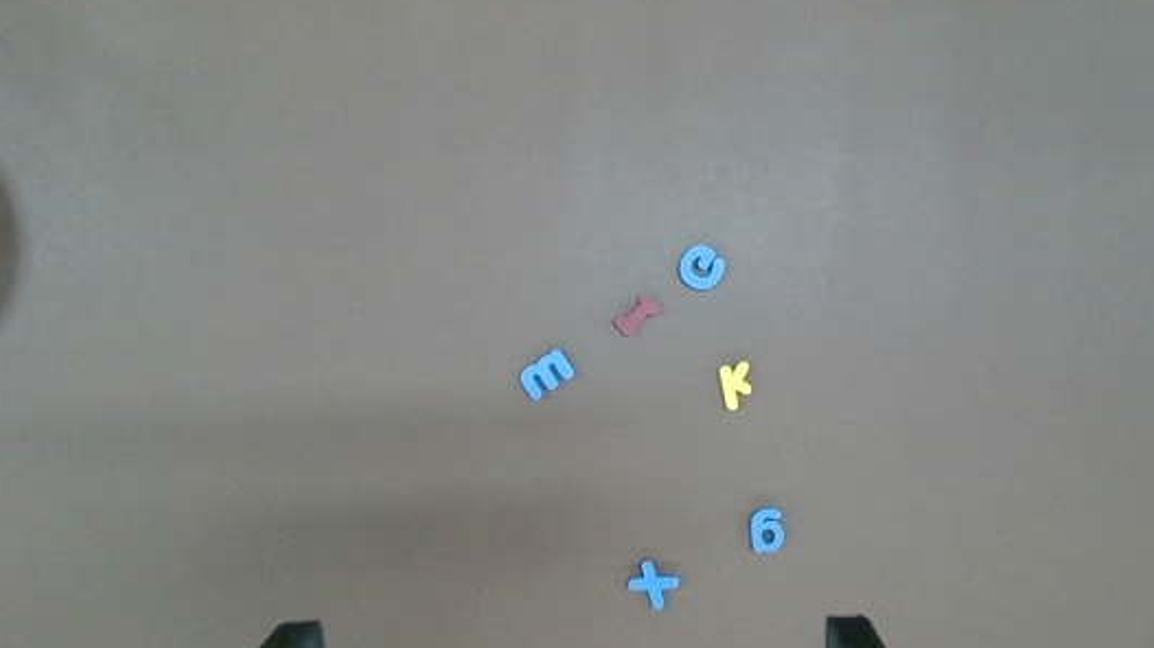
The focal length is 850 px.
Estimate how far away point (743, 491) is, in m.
0.637
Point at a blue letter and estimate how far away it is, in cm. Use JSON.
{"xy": [552, 368], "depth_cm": 62.4}
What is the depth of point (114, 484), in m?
0.625
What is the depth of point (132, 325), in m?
0.620
